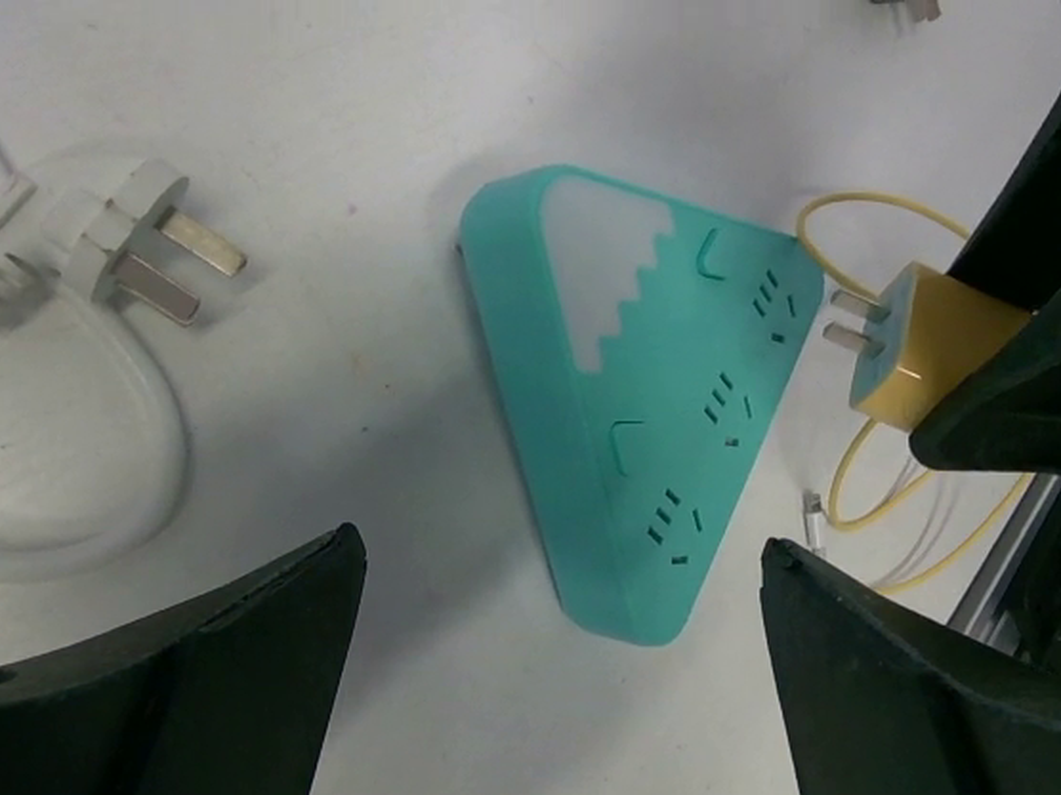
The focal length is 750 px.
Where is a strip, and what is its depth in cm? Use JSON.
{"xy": [621, 410], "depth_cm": 19.9}
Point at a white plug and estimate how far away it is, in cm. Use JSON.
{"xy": [144, 239], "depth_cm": 15.6}
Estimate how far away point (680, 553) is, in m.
0.220
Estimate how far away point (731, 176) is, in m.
0.284
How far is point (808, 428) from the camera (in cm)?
30.3
